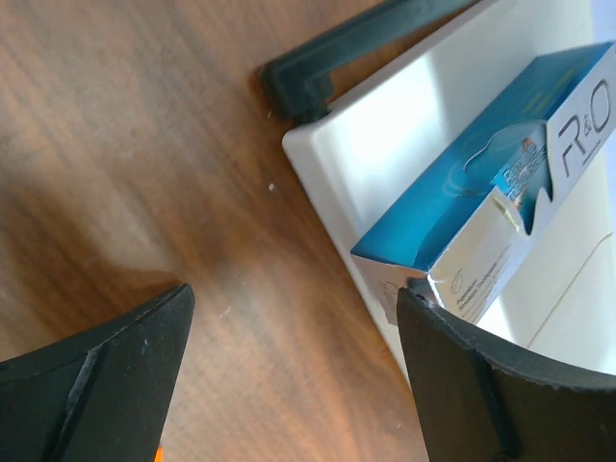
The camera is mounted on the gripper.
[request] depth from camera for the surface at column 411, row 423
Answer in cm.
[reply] 25.8 centimetres
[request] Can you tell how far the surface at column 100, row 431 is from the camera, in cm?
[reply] 8.4 centimetres
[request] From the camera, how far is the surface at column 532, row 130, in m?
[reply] 0.162 metres
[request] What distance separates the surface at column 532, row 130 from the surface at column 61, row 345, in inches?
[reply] 7.3 inches
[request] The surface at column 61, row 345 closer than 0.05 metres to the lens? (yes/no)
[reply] No
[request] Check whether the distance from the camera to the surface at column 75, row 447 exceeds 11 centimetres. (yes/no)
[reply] No
